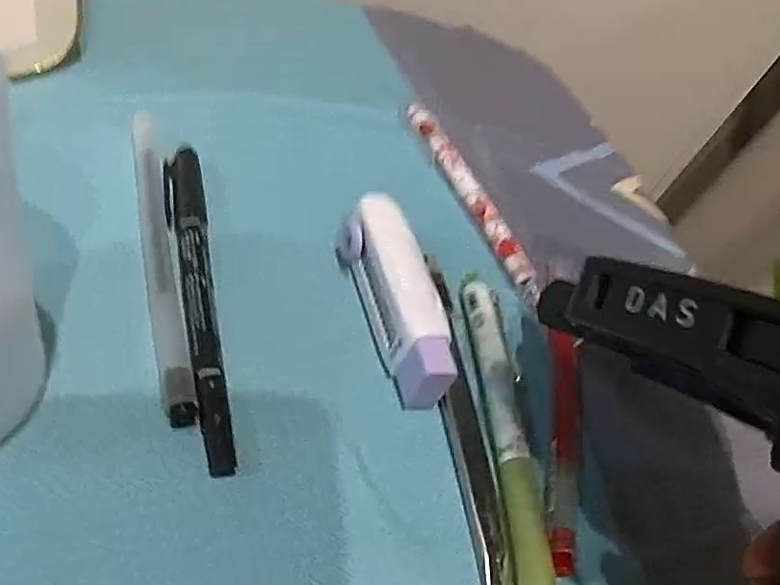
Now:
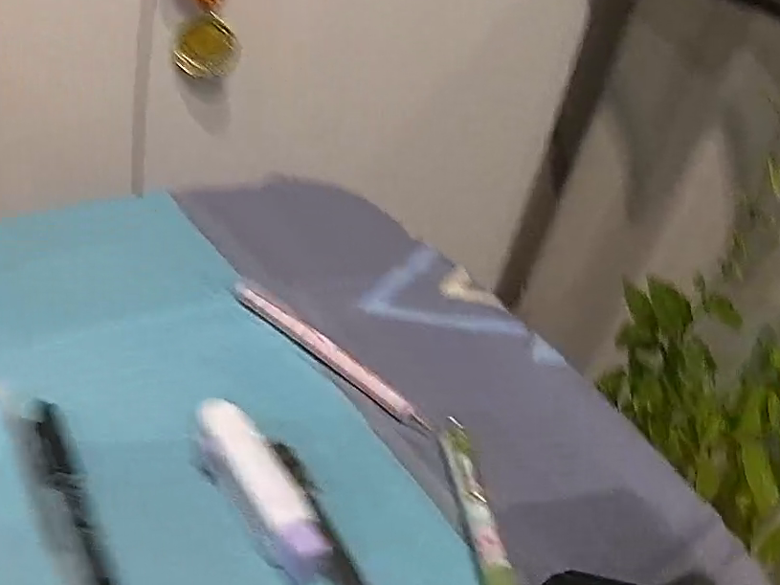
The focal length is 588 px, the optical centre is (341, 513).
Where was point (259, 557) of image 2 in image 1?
[378, 363]
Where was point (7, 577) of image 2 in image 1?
[96, 307]
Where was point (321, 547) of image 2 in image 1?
[448, 370]
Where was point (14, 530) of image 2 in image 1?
[118, 263]
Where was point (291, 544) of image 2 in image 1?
[418, 358]
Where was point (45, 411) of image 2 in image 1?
[180, 155]
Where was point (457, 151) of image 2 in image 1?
[652, 72]
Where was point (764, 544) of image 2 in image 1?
out of view
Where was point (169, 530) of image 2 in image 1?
[287, 307]
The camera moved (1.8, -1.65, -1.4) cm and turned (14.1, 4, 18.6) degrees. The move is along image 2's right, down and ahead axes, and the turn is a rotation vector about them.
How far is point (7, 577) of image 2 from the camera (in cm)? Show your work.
Same point in image 1: (96, 307)
Lens distortion: too large to triangulate
Estimated depth ≈ 17.9 cm
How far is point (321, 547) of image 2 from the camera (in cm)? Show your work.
Same point in image 1: (448, 370)
Lens distortion: small
With the camera's turn undone = (448, 370) rotated by (-14.1, -4, -18.6) degrees = (378, 497)
Disparity in x = 378 - 321 = 57 px
Pixels from centre = 378 - 341 = 37 px
Depth = (focal length × move right - pixels from centre × move ahead) / disparity = (588 × 1.8 - 37 × (-1.4)) / 57 = (1058.4 - (-51.8)) / 57 = 1110.2 / 57 = 19.5 cm
